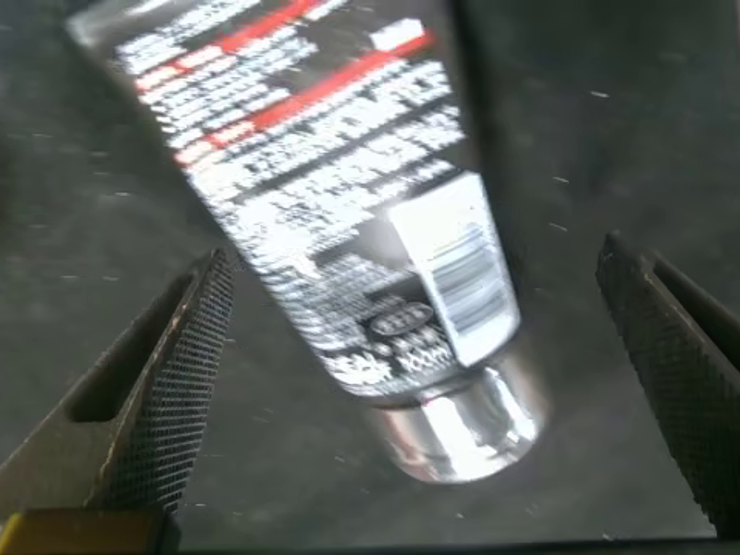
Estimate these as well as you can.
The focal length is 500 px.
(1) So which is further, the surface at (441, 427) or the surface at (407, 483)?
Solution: surface at (407, 483)
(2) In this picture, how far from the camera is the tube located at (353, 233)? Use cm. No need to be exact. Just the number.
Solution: 10
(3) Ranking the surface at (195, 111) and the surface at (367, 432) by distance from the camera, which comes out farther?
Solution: surface at (367, 432)
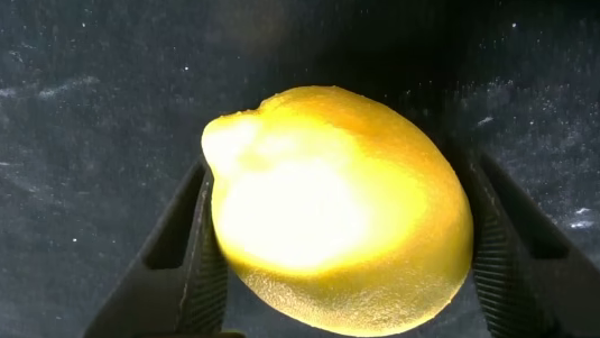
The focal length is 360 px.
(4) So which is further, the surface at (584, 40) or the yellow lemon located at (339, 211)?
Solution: surface at (584, 40)
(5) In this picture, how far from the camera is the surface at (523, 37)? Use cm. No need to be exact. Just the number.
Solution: 10
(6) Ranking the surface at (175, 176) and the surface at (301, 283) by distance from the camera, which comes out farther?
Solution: surface at (175, 176)
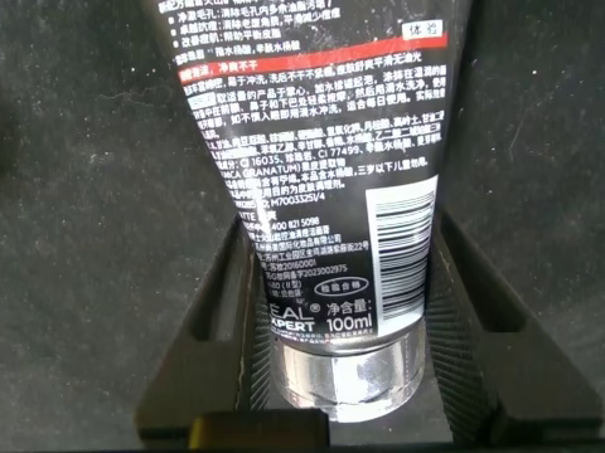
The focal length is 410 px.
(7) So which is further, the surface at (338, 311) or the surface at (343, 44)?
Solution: surface at (338, 311)
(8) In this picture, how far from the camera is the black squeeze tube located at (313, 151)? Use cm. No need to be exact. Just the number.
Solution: 8
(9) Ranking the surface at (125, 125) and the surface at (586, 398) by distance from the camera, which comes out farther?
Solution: surface at (125, 125)
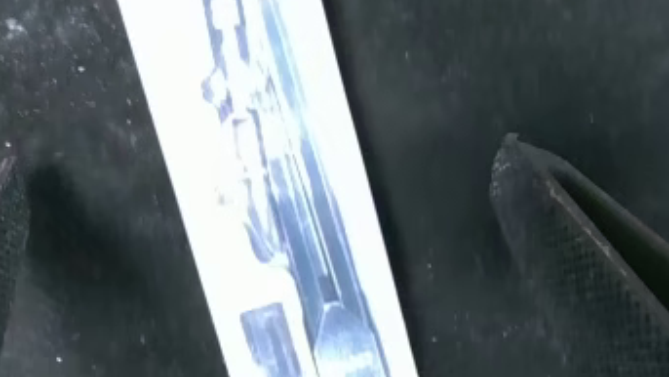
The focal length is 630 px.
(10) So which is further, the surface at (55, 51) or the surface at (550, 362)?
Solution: surface at (550, 362)
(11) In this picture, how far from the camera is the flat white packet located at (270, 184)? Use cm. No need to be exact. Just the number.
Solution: 12
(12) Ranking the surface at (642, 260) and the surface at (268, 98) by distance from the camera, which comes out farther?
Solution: surface at (268, 98)
